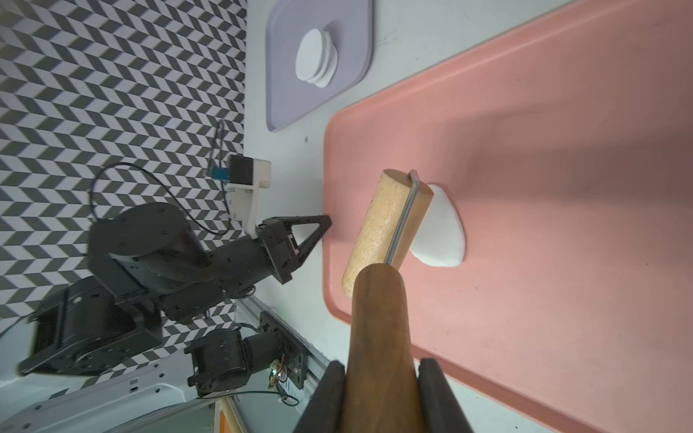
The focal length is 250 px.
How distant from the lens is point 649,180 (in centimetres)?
14.2

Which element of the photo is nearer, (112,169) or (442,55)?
(442,55)

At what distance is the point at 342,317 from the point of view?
36.1cm

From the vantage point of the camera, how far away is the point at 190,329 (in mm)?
678

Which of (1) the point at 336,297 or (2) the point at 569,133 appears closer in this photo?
(2) the point at 569,133

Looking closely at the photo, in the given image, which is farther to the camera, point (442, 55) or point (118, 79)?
point (118, 79)

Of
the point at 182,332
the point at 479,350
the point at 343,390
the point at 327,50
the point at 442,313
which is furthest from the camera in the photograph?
the point at 182,332

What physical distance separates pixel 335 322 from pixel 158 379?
269mm

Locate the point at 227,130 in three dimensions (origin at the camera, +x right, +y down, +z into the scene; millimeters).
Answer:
(-317, -213, 700)

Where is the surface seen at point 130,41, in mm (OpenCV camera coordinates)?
(-453, -343, 568)

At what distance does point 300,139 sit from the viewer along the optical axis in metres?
0.471

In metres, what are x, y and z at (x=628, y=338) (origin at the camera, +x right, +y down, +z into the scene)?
(0.178, 0.072, 0.146)

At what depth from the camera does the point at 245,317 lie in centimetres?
65.3

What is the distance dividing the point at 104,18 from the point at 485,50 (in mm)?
717

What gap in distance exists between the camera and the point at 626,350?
0.481ft

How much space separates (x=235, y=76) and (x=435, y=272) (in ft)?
2.335

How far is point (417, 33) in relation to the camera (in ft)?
0.903

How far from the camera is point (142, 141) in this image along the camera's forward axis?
1.977 ft

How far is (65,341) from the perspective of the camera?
0.784ft

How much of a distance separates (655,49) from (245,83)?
30.18 inches

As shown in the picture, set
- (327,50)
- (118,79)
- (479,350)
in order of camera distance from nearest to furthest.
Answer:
(479,350) < (327,50) < (118,79)

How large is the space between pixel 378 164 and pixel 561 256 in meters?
0.202

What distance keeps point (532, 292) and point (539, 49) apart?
0.176 metres
